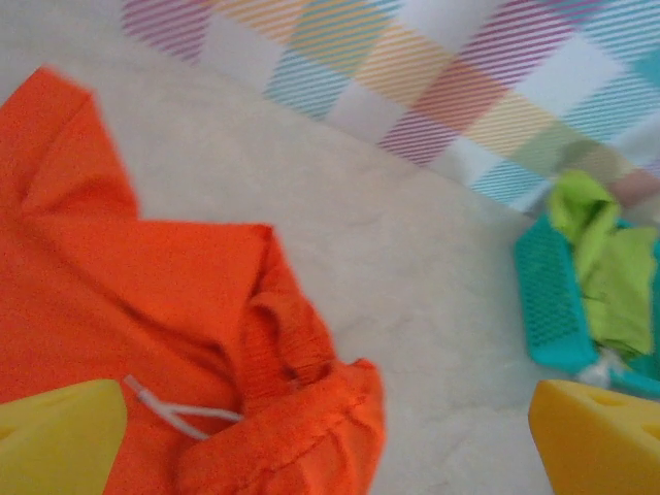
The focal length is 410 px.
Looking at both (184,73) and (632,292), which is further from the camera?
(632,292)

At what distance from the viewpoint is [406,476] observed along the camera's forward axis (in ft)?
1.297

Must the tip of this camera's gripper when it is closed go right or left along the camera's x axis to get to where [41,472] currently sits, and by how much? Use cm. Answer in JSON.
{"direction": "left", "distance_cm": 4.9}

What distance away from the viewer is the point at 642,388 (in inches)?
18.79

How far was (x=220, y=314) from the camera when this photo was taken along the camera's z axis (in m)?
0.332

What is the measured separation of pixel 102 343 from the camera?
31.5 cm

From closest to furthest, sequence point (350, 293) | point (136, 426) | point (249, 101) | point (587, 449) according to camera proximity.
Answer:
point (587, 449) < point (136, 426) < point (350, 293) < point (249, 101)

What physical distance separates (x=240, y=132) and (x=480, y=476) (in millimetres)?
469

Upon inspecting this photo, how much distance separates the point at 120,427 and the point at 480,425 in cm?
46.3

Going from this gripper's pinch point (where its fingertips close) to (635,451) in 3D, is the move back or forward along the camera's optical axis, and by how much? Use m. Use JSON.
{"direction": "back", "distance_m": 0.029}

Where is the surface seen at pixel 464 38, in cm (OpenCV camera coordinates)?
(15.5, -23.2, 44.3)

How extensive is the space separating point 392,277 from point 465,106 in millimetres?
243

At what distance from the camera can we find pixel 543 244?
0.547 meters

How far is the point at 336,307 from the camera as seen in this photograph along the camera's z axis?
43.8 centimetres

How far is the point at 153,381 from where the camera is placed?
12.52 inches

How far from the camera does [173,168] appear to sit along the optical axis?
41.6 cm

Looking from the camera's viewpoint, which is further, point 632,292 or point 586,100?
point 632,292

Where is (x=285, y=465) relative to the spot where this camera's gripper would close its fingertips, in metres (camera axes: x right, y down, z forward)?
(-0.028, 0.116, 0.188)

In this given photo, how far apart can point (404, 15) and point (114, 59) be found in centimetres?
31.6

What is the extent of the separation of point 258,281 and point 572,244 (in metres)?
0.402

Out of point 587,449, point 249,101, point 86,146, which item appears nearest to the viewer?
point 587,449

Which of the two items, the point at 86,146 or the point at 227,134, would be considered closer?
the point at 86,146

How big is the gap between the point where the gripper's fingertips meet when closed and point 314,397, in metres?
0.209

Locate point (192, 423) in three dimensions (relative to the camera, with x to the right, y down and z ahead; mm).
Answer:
(-104, 138, 317)

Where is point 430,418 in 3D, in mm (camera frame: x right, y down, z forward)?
(115, 183, 436)

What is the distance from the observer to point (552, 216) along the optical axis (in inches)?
20.87

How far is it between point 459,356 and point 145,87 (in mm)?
476
